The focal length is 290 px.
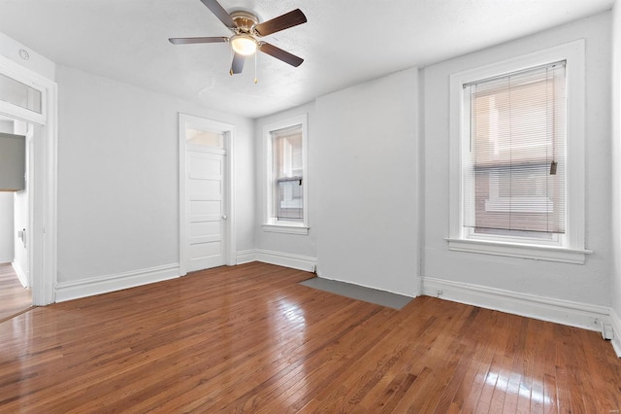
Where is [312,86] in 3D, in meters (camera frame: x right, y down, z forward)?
(0.03, -1.73, 4.11)

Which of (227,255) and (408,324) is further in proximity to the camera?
(227,255)

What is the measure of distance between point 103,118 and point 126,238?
1637mm

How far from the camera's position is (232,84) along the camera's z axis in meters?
4.00

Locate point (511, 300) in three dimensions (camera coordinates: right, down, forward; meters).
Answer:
(2.09, 0.97, 2.98)

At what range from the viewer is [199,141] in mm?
5039

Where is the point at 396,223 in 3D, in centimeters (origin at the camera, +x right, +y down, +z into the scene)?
(110, 21, 369)

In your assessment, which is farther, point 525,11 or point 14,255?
point 14,255

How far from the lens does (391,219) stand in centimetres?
373

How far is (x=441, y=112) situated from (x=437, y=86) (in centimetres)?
32

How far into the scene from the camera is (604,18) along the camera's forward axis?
2.55 m

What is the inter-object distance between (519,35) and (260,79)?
2.93m

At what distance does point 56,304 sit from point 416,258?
427 centimetres

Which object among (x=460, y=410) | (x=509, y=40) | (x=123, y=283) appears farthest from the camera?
(x=123, y=283)

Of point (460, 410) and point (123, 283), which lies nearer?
point (460, 410)

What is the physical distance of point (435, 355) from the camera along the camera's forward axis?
2.19 m

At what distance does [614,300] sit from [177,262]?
16.9 ft

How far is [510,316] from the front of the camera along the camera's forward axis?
2.90 meters

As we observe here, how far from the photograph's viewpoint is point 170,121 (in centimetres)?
448

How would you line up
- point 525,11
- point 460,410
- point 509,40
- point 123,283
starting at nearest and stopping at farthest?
point 460,410, point 525,11, point 509,40, point 123,283

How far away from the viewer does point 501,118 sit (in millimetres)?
3088

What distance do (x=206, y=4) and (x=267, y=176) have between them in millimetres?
3723

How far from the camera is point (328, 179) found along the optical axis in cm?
444
